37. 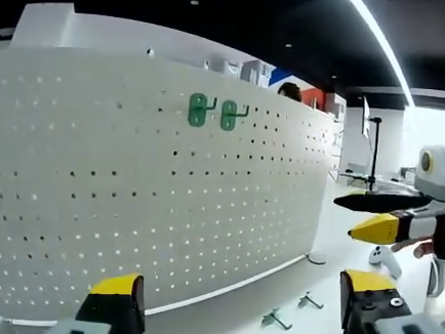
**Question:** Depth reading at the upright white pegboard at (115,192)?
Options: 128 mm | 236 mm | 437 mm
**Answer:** 236 mm

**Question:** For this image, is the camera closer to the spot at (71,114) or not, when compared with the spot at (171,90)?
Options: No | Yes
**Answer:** Yes

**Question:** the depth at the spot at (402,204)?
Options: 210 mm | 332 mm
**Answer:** 210 mm

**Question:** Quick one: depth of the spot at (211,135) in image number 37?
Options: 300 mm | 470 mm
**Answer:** 300 mm

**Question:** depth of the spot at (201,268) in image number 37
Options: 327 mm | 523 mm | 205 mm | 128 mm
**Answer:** 327 mm

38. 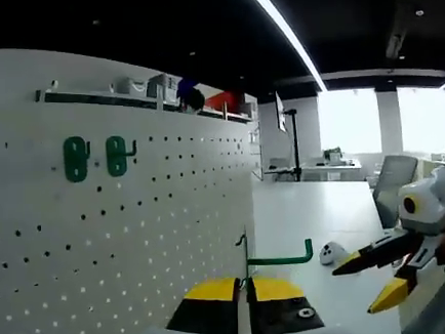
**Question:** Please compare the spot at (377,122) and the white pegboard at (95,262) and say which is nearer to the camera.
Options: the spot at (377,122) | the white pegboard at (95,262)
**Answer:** the white pegboard at (95,262)

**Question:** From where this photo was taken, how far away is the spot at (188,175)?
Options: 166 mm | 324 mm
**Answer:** 324 mm

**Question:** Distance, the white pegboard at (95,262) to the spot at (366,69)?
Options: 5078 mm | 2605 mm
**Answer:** 5078 mm

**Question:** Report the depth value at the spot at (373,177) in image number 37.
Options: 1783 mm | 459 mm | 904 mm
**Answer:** 1783 mm

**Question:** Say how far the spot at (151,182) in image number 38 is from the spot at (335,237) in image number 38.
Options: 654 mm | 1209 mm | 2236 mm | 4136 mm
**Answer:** 654 mm

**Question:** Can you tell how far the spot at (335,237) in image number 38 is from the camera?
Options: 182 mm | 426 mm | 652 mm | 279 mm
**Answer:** 652 mm

